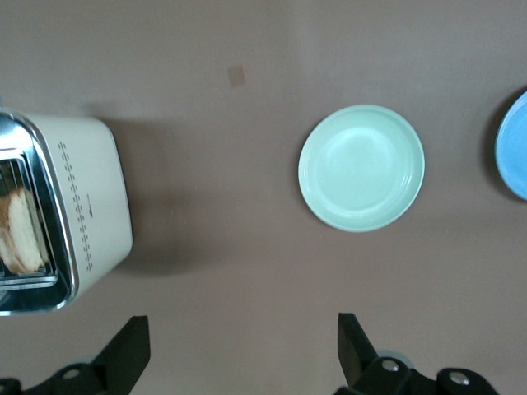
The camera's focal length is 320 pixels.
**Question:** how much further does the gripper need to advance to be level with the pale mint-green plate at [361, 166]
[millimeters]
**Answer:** 365 millimeters

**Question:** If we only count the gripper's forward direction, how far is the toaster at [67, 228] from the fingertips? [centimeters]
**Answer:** 22.1 centimeters

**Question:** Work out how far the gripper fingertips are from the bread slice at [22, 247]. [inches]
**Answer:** 13.1 inches

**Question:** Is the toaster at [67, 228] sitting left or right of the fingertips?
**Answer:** Left

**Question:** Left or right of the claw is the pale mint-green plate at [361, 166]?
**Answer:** Right

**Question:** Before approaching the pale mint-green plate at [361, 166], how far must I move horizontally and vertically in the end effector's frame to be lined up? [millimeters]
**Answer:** 164 millimeters to the right, 87 millimeters up

